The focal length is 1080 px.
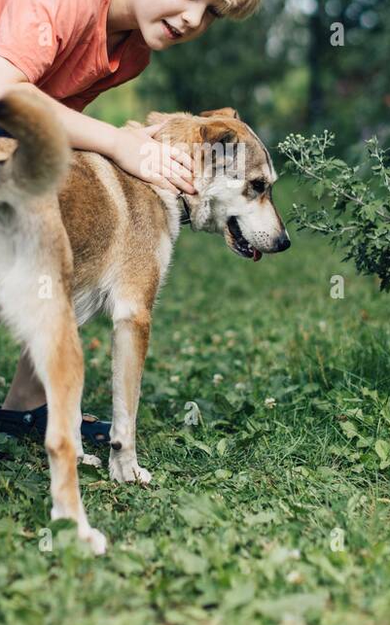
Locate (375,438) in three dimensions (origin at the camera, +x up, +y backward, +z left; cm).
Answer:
(-46, -400, -66)

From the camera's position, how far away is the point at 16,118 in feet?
8.95

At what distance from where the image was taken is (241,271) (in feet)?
25.8

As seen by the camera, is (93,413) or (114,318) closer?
(114,318)

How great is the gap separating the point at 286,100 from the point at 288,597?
725 inches

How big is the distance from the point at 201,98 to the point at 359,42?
9.52 ft

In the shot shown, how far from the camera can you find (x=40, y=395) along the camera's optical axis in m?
4.39

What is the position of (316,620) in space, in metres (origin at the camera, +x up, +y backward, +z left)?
(-0.73, -2.66, -0.29)

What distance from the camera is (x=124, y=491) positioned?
3679 mm

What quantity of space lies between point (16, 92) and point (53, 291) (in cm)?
60

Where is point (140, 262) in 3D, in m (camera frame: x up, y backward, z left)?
(0.18, -3.97, 0.20)

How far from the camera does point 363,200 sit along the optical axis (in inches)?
158

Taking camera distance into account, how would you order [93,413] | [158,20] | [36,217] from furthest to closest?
[93,413] → [158,20] → [36,217]

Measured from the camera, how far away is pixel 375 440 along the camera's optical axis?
12.9ft

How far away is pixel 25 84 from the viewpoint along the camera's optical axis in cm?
329

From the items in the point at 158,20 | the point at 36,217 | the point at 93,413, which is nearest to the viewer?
the point at 36,217

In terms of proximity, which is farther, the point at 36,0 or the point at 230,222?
the point at 230,222

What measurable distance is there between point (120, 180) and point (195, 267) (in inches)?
161

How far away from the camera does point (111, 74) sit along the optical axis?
4074mm

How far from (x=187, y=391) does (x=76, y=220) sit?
1380 mm

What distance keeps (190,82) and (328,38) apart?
280cm

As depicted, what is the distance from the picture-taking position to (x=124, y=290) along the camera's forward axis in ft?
12.9

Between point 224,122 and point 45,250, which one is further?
point 224,122
